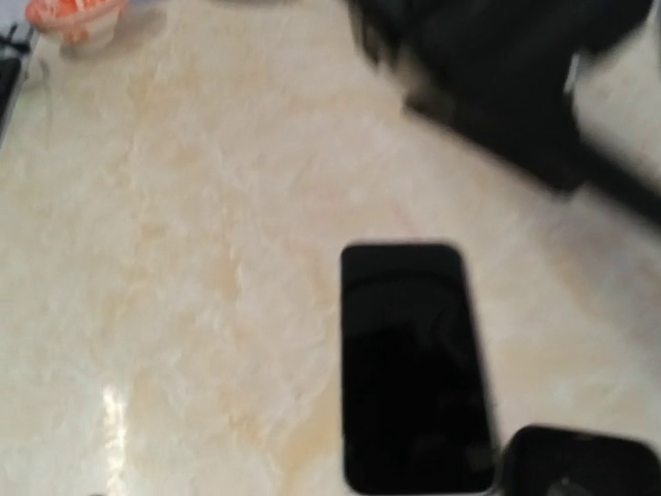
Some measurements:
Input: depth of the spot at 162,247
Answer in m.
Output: 0.325
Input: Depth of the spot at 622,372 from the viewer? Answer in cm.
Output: 24.7
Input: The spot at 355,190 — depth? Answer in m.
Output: 0.346
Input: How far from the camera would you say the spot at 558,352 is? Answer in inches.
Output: 10.2
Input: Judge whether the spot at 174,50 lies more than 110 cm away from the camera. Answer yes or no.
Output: no
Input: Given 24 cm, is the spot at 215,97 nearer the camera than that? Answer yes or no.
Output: no
